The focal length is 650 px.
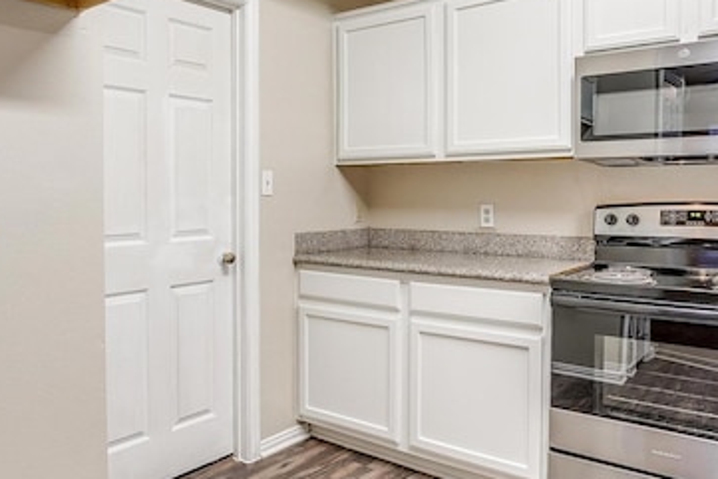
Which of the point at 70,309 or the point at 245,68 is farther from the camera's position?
the point at 245,68

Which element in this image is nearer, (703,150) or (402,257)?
(703,150)

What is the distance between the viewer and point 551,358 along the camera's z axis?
2.41m

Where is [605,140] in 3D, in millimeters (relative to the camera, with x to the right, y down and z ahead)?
(902, -372, 2507)

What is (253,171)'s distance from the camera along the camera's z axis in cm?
284

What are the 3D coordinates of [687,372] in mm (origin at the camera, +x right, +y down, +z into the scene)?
(1017, 415, 2172)

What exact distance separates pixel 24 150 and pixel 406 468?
2047 mm

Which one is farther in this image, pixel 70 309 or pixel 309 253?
pixel 309 253

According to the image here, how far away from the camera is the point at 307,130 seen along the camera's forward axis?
3.15m

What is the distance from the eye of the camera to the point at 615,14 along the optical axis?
2508 millimetres

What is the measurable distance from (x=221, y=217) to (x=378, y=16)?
1227 millimetres

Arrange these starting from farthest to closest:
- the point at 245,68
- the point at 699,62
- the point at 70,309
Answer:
the point at 245,68 > the point at 699,62 > the point at 70,309

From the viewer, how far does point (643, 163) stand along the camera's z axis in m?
2.75

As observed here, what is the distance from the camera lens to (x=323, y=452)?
303cm

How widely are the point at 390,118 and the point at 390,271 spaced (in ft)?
2.59

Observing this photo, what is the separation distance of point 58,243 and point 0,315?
0.24 m

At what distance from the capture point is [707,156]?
2.33m

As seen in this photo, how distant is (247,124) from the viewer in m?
2.80

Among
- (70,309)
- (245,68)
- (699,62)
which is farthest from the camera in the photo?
(245,68)

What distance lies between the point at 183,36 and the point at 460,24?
119 centimetres

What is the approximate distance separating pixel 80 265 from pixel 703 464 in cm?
197

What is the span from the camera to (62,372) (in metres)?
1.76

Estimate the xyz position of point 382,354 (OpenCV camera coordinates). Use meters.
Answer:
(0.09, 0.49, 2.84)
